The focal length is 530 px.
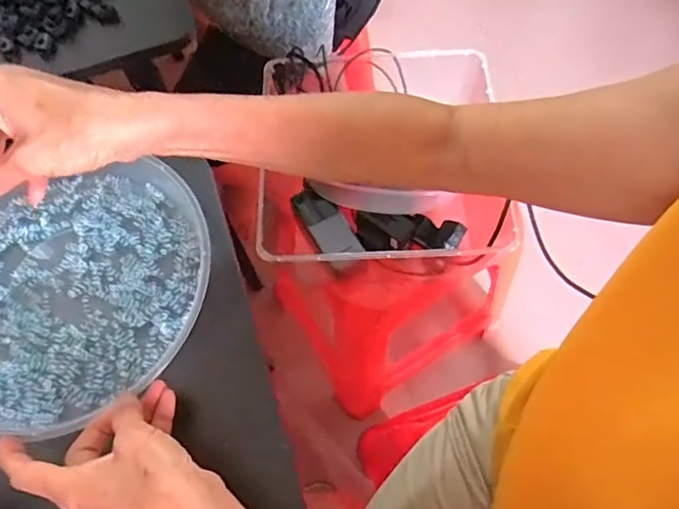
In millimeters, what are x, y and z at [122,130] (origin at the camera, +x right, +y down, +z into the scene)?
(-122, -70, 294)

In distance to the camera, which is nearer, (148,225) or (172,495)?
(172,495)

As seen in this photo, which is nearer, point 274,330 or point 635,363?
point 635,363

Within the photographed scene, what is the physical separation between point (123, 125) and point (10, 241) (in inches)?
9.11

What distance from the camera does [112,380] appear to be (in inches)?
15.59

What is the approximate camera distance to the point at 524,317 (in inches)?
41.29

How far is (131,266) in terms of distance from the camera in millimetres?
433

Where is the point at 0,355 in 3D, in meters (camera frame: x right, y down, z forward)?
(-0.259, 0.077, 0.406)

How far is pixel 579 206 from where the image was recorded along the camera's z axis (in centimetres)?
32.7

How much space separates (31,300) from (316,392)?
87.1 centimetres

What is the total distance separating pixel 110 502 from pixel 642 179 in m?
0.339

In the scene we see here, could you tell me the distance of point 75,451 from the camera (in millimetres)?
352

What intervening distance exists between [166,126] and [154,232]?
159 mm

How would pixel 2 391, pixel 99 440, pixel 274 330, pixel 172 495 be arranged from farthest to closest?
pixel 274 330 > pixel 2 391 > pixel 99 440 > pixel 172 495

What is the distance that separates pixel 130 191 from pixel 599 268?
0.477 m

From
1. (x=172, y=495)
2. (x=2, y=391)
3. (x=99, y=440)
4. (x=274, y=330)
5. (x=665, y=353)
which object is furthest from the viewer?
(x=274, y=330)

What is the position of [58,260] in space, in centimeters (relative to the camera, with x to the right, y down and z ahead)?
(-23.2, 0.5, 43.6)

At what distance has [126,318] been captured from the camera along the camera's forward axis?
1.359 ft

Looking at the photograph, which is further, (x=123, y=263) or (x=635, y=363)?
(x=123, y=263)

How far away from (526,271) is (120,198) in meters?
0.769

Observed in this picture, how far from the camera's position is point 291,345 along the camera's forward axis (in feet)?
4.094

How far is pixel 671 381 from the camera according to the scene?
251 mm

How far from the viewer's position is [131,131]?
297mm
